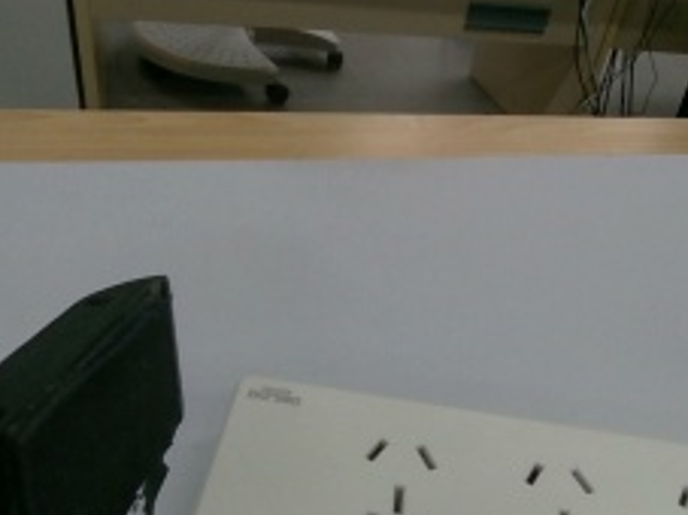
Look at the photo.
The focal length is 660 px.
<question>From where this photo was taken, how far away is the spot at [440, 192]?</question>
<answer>0.34 m.</answer>
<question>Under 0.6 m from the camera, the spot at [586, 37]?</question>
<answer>No.</answer>
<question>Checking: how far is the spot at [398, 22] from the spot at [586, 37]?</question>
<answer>0.46 m.</answer>
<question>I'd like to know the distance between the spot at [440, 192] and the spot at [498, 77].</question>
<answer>1.76 m.</answer>
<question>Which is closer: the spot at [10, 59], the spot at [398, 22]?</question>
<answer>The spot at [10, 59].</answer>
